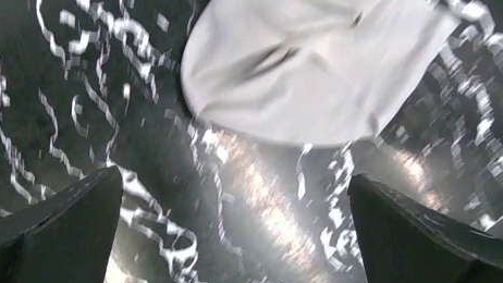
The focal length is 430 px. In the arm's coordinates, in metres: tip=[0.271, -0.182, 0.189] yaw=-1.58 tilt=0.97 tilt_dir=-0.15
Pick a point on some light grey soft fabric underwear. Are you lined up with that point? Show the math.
Light grey soft fabric underwear: at (308, 50)
Going straight down, the gripper lands at: (191, 171)
Error right in the picture ≈ 0.091 m
Error up in the picture ≈ 0.099 m
Picture right, in the arm's axes = (cos(yaw), sin(yaw)) = (cos(-1.58), sin(-1.58)) = (-0.009, -1.000)
Picture up, in the arm's axes = (-sin(yaw), cos(yaw)) = (1.000, -0.009)
Move = error right * picture right + error up * picture up = 0.091 * (-0.009, -1.000) + 0.099 * (1.000, -0.009) = (0.098, -0.092) m
Goal = tip + move = (0.271, -0.182) + (0.098, -0.092) = (0.369, -0.274) m
Distance to move = sqrt(0.098^2 + (-0.092)^2) = 0.134 m
Lined up (within 0.02 m)? 0.134 >= 0.02, so no
